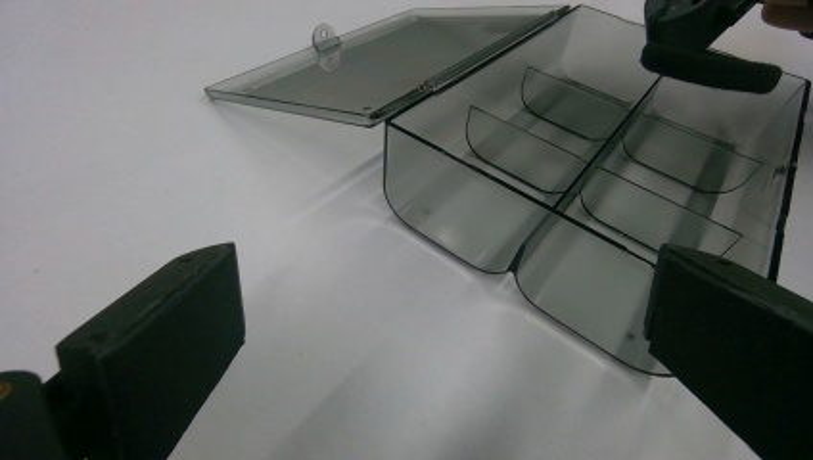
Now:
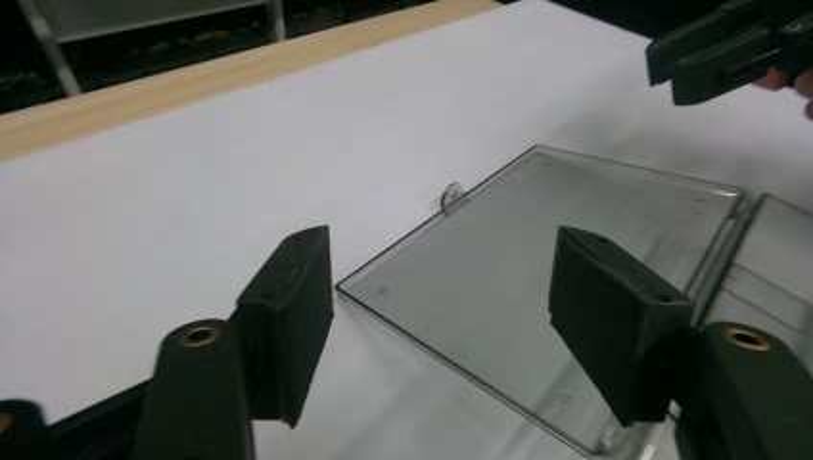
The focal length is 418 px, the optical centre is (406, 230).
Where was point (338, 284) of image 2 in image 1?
[208, 88]
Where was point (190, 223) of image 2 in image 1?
[72, 52]
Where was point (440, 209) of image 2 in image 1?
[311, 45]
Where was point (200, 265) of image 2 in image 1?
[79, 77]
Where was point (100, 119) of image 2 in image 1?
out of view
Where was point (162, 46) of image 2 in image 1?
hidden
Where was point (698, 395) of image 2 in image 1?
on the gripper
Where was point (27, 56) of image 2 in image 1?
out of view
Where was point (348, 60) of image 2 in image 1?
out of view
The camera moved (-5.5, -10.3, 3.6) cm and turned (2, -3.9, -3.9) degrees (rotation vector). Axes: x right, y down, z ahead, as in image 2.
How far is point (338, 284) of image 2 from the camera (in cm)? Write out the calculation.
Same point in image 1: (208, 88)
Lens distortion: small
Without the rotation = (208, 88) rotated by (-2, 3.9, 3.9) degrees = (253, 96)
Shift in y = 96 - 284 = -188 px
Pixels from centre = 96 - 230 = -134 px
Depth = (focal length * move down - pixels from centre * move ahead) / shift = (418 * (-10.3) - (-134) * 3.6) / (-188) = (-4305.4 - (-482.4)) / (-188) = -3823 / (-188) = 20.3 cm
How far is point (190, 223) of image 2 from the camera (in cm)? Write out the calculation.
Same point in image 1: (72, 52)
Lens distortion: small
Without the rotation = (72, 52) rotated by (-2, 3.9, 3.9) degrees = (132, 57)
Shift in y = 57 - 223 = -166 px
Pixels from centre = 57 - 230 = -173 px
Depth = (focal length * move down - pixels from centre * move ahead) / shift = (418 * (-10.3) - (-173) * 3.6) / (-166) = (-4305.4 - (-622.8)) / (-166) = -3682.6 / (-166) = 22.2 cm
